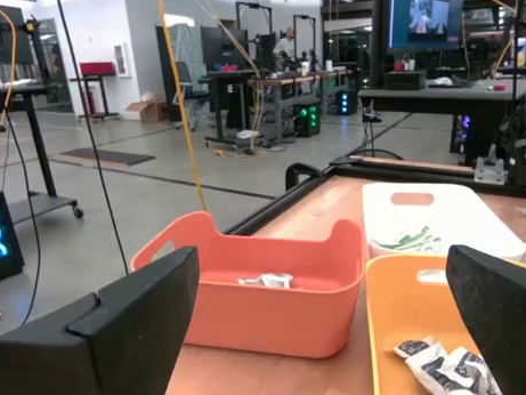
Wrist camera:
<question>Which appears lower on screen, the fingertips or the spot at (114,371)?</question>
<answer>the spot at (114,371)</answer>
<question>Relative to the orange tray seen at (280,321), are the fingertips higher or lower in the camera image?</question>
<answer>higher</answer>
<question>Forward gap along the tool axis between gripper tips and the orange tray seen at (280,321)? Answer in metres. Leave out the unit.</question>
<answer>0.148</answer>
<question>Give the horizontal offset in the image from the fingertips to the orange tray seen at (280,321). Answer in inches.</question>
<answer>left: 0.6</answer>
